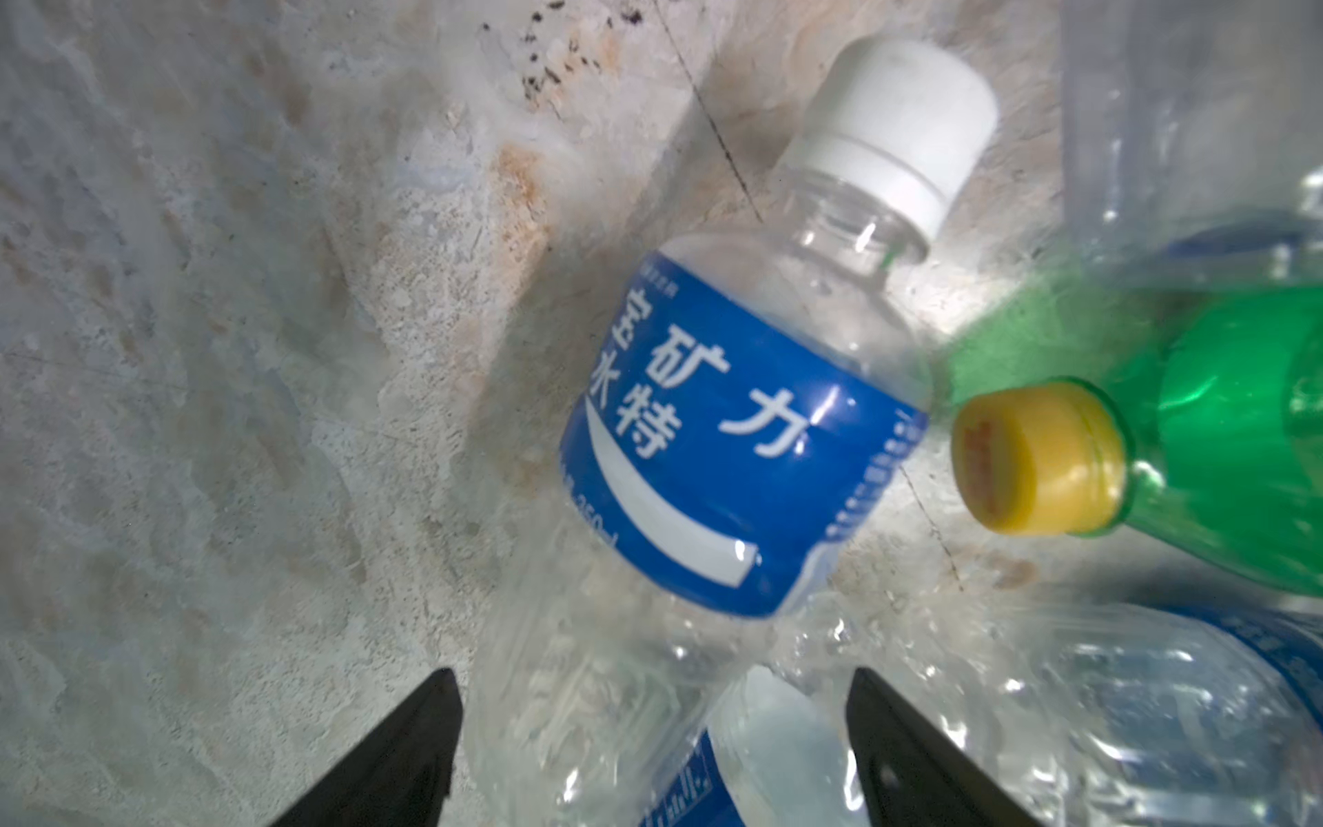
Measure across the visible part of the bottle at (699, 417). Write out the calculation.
Actual size: about 5.8 cm
Endpoints: (601, 351), (857, 524)
Apparent size = sqrt((857 - 601)^2 + (524 - 351)^2) = 309 px
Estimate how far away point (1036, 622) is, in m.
0.14
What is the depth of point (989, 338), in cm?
12.5
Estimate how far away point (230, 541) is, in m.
0.16
